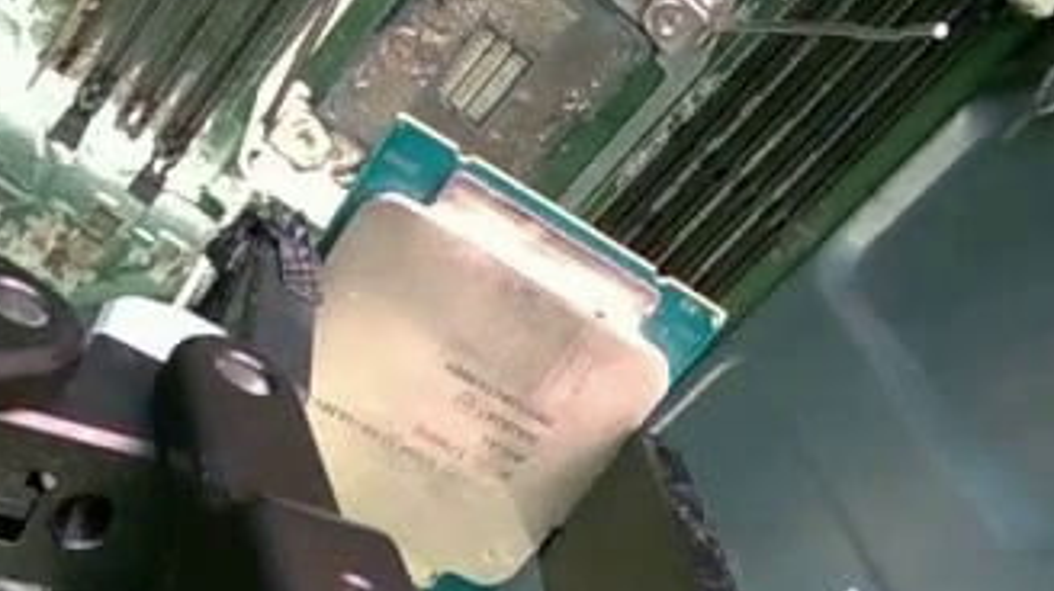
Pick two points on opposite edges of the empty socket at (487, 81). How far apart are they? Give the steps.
True span ≈ 5.6 cm
Edge pixels: (400, 5), (584, 165)
Span in pixels = √((584 − 400)² + (165 − 5)²) = 244 px
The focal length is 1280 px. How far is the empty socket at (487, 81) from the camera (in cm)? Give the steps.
Depth = focal length × true span ÷ span in pixels = 1280 × 5.6 ÷ 244 = 29.4 cm
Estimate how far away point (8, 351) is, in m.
0.101
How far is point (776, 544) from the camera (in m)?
0.266
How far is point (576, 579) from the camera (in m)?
0.154
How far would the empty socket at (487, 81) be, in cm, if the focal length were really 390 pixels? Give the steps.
Depth = focal length × true span ÷ span in pixels = 390 × 5.6 ÷ 244 = 9.0 cm
